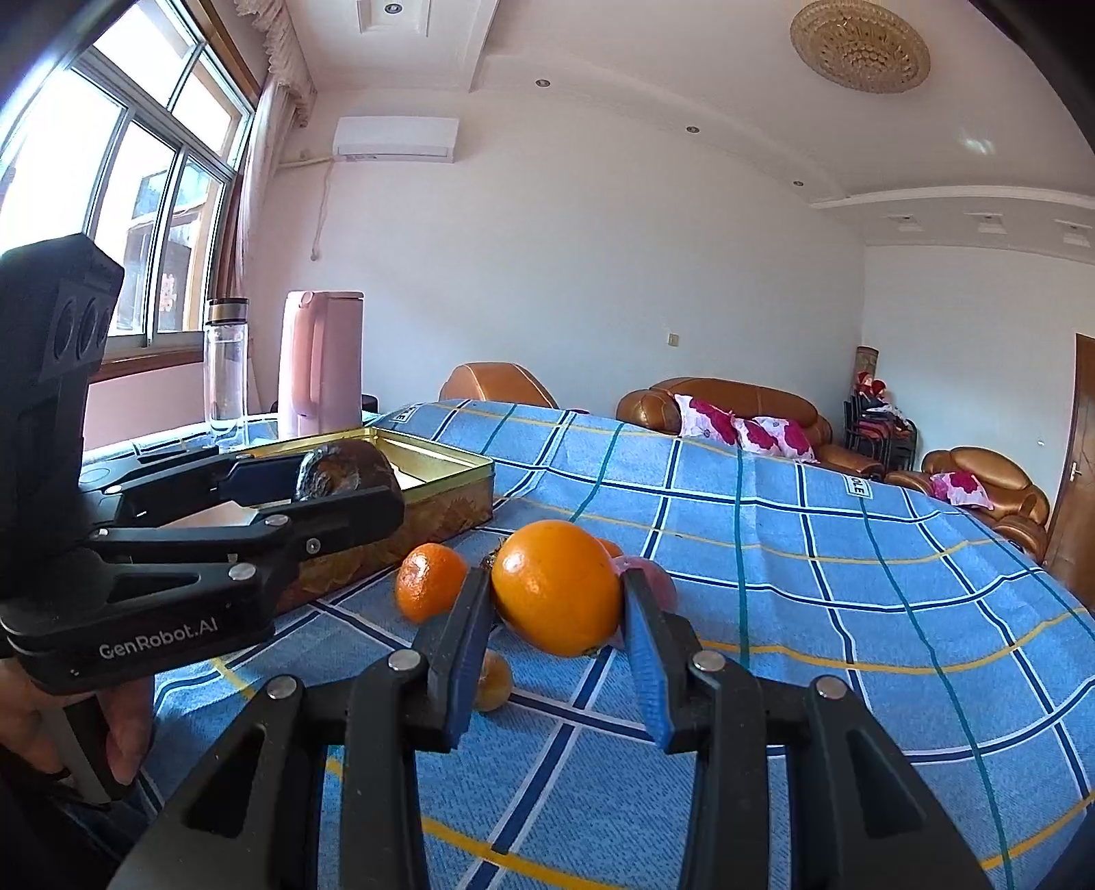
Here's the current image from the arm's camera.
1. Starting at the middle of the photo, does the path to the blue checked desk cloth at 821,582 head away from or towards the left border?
away from
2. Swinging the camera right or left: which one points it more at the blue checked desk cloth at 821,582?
right
